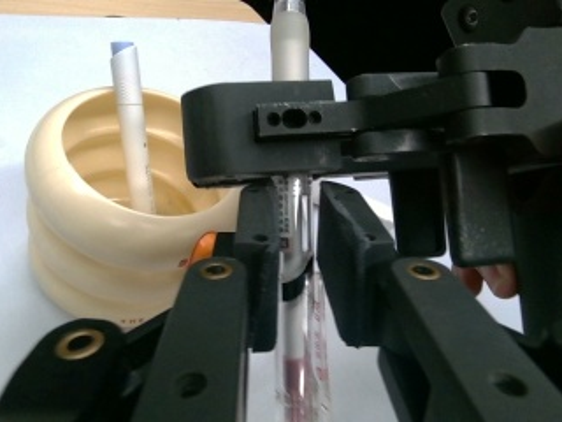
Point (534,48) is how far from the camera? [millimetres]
83 mm

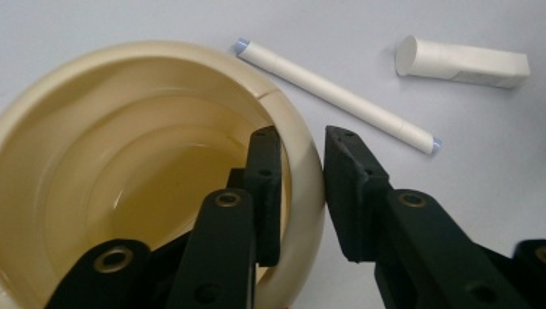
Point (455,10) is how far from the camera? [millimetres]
242 mm

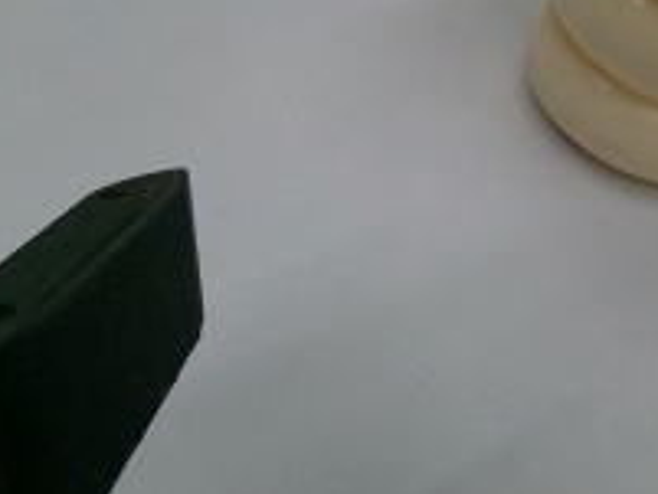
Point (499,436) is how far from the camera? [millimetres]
173 mm

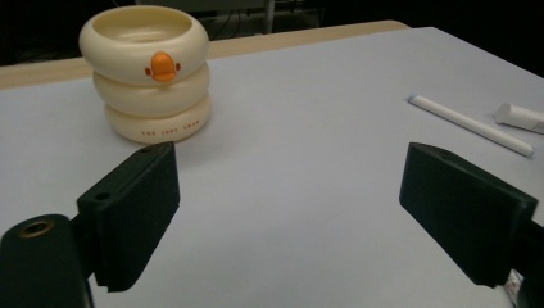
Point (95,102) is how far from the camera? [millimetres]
295 mm

